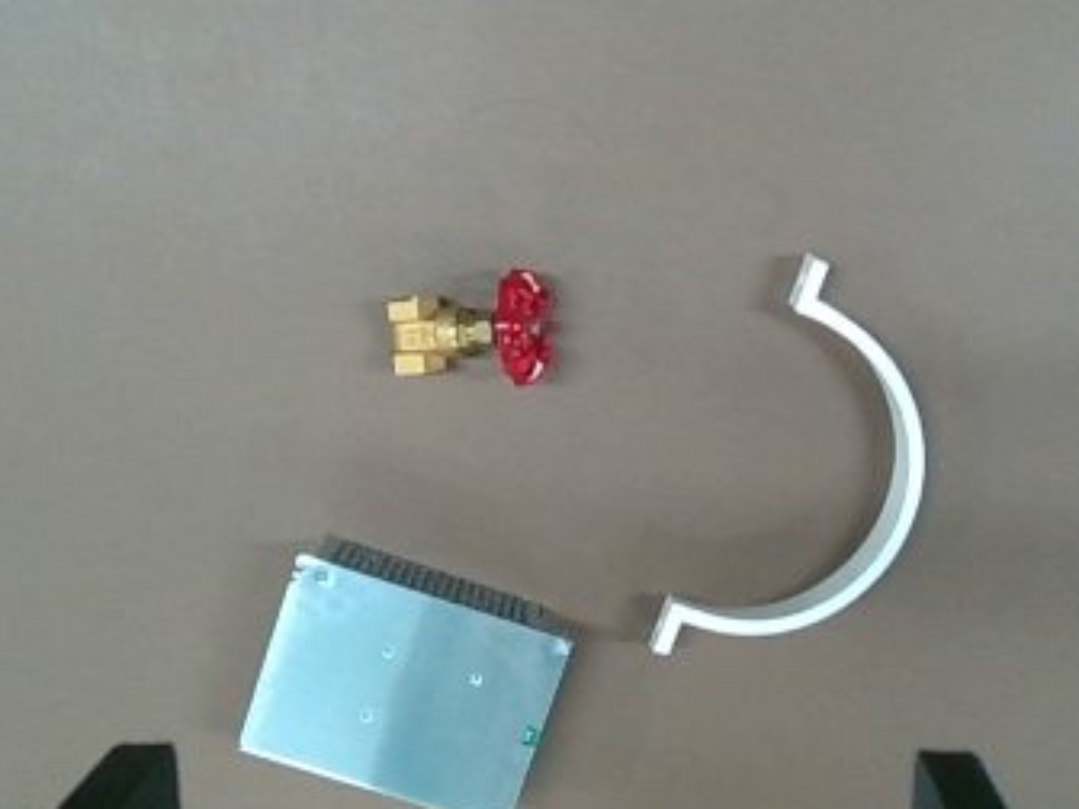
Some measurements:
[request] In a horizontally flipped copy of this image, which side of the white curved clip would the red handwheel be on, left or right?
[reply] right
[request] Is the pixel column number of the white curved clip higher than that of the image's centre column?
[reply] yes
